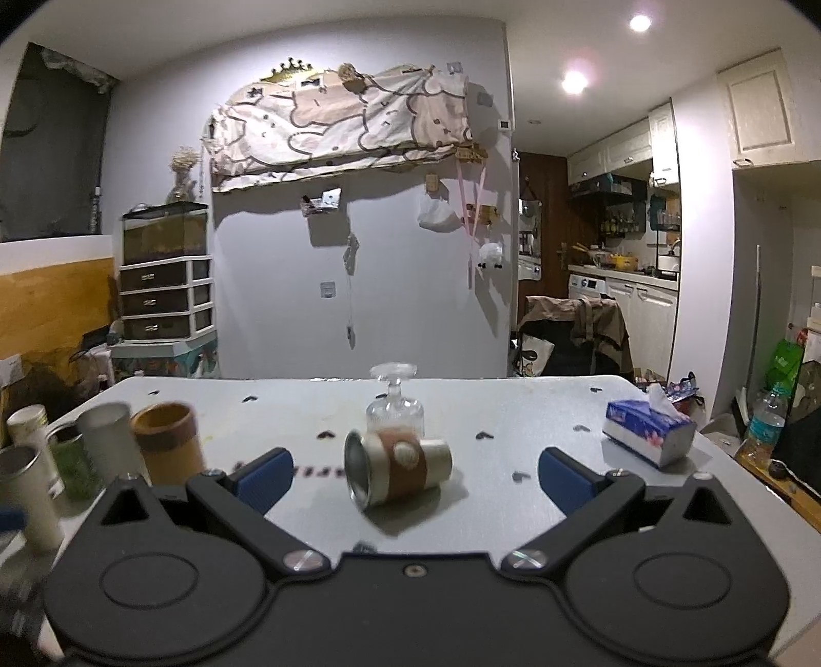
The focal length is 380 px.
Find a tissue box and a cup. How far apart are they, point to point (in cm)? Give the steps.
Tissue box: at (660, 438), depth ≈ 41.8 cm
Cup: at (389, 464), depth ≈ 37.1 cm
Gap in the image plane ≈ 34.2 cm
Depth gap = 41.8 - 37.1 = 4.7 cm
Distance = √(gap in the image plane² + depth gap²) = √(34.2² + 4.7²) = 34.5 cm
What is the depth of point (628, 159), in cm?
209.8
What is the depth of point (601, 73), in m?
1.395
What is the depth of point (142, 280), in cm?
108.6
